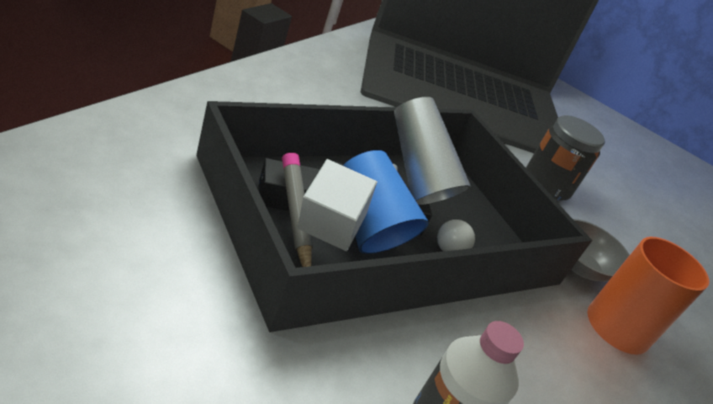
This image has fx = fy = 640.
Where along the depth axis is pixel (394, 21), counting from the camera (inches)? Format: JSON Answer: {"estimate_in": 45.4}
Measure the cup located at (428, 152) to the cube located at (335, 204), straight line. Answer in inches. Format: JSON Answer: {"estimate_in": 6.2}
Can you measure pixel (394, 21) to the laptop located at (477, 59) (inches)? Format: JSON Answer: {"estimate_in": 6.6}
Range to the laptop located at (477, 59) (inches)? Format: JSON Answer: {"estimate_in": 46.5}
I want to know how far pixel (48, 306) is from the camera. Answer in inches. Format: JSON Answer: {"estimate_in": 20.8}
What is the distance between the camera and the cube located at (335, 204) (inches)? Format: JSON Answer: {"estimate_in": 23.2}
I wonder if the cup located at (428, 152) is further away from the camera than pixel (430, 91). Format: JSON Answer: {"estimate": false}
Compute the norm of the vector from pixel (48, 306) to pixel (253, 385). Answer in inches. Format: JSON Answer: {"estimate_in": 7.1}
